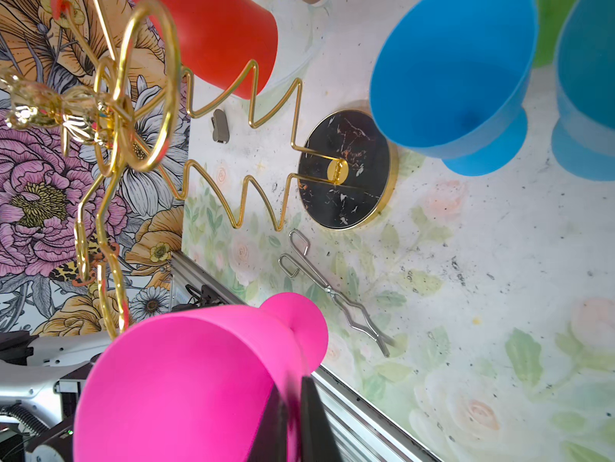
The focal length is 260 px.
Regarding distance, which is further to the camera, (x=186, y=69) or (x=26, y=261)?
(x=26, y=261)

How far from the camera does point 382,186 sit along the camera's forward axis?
0.331 meters

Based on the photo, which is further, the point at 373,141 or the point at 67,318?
the point at 67,318

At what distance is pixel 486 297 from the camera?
282 millimetres

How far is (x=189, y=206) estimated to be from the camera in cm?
70.7

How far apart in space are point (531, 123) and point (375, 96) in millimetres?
181

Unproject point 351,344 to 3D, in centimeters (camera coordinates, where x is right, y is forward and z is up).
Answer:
(6.6, 38.7, -16.1)

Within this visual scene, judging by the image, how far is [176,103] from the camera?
0.076m

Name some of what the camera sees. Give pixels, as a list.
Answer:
- red wine glass [222, 39]

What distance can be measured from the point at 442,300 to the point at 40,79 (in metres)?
0.812

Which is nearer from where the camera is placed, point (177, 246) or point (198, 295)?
point (198, 295)

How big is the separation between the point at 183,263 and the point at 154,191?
209 mm

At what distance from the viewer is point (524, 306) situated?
263 mm

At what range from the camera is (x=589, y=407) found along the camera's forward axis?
0.235 meters

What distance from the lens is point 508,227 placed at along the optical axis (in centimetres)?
27.1

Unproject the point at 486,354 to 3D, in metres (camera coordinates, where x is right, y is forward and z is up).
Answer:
(0.191, 0.282, -0.124)

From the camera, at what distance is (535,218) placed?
0.848 ft
